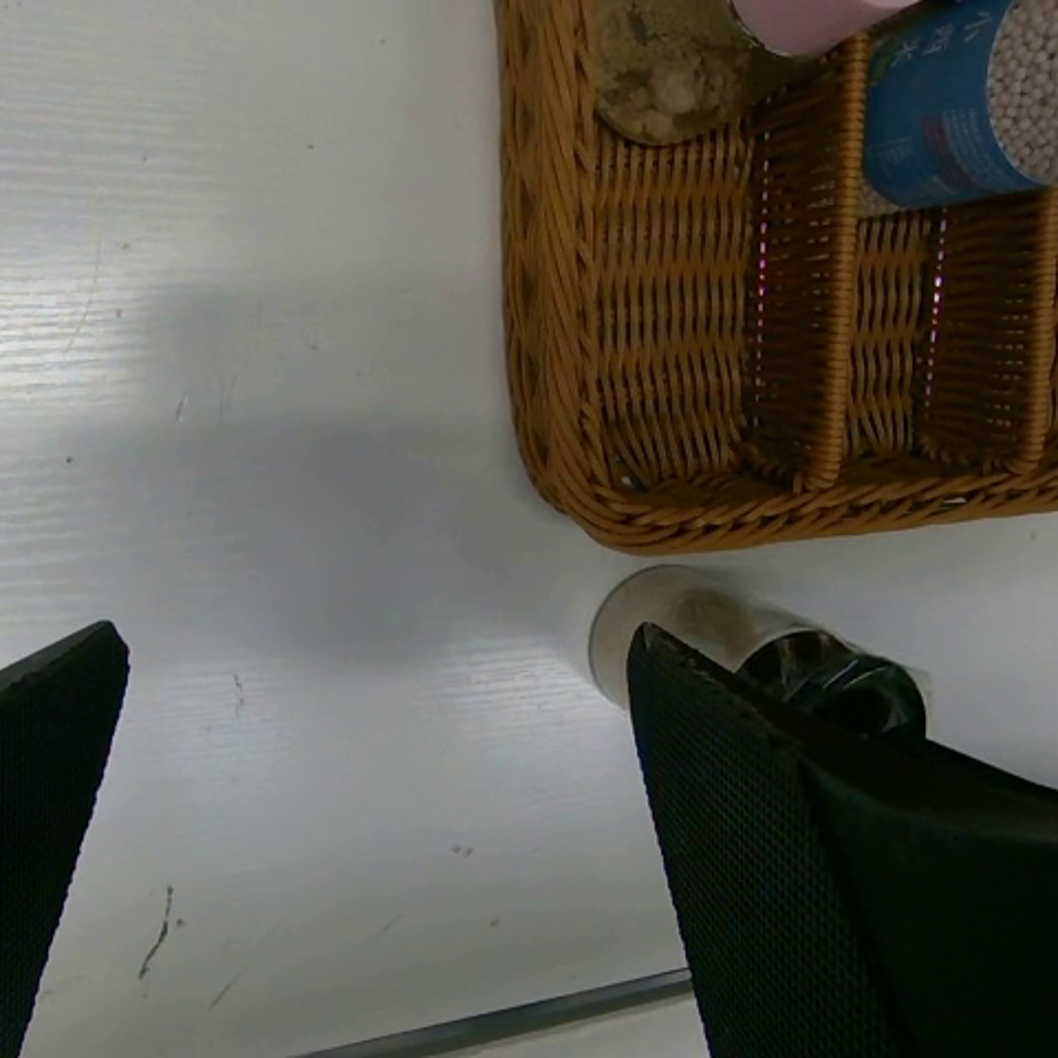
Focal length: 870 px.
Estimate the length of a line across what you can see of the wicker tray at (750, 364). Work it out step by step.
Real size ≈ 15.3 cm
Edge pixels: (803, 84), (803, 536)
Size in pixels = 536 - 84 = 452 px
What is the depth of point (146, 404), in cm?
29.2
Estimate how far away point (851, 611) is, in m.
0.39
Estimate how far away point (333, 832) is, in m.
0.34
